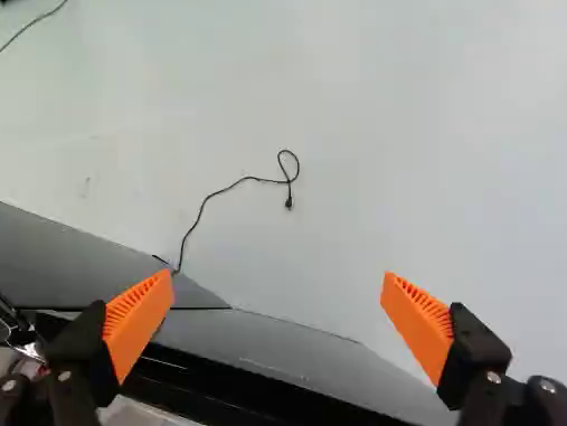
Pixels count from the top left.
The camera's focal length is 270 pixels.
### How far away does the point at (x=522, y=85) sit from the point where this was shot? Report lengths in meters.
1.247 meters

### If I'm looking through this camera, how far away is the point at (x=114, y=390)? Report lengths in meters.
0.116 meters

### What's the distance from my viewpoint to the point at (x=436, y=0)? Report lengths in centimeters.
148.1 centimeters

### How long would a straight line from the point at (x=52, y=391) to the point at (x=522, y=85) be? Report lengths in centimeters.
178.6 centimeters

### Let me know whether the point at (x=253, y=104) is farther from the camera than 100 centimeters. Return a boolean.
true

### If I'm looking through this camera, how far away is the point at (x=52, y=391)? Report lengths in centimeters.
9.4 centimeters

